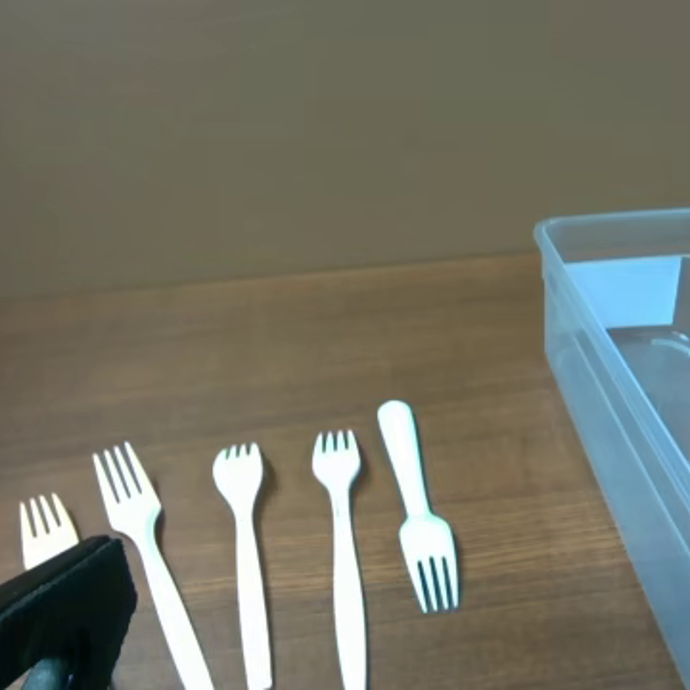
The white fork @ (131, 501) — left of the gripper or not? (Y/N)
Y
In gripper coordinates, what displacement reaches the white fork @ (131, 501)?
left: 17.0 centimeters, down: 16.4 centimeters, forward: 20.9 centimeters
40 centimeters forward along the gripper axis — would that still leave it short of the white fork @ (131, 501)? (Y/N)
N
